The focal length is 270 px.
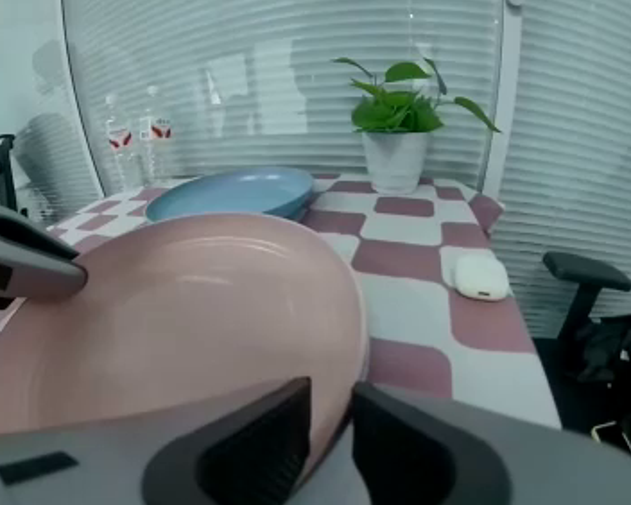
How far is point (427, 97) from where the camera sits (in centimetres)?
40.2

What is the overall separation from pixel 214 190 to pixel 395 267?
0.360 meters

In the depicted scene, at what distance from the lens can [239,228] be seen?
231mm

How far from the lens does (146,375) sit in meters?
0.161

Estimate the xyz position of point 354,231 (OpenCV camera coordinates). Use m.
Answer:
(0.045, -0.024, 0.315)

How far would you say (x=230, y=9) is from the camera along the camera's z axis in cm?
42.6

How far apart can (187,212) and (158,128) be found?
276mm

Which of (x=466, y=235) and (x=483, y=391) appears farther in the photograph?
(x=466, y=235)

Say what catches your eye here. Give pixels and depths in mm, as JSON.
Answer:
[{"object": "pink plate", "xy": [169, 326], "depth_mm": 188}, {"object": "blue plate", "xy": [228, 194], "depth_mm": 458}]

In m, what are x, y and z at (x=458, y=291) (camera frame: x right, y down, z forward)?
(0.119, 0.033, 0.207)

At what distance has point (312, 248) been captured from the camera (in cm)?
19.7

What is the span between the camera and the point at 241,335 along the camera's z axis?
17.4 cm

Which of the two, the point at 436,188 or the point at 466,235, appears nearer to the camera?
the point at 466,235

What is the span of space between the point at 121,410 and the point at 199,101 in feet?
2.045

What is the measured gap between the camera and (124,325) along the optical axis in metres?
0.190

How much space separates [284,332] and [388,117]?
32.3cm

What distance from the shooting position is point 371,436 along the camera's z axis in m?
0.081

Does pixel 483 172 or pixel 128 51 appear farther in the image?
pixel 128 51
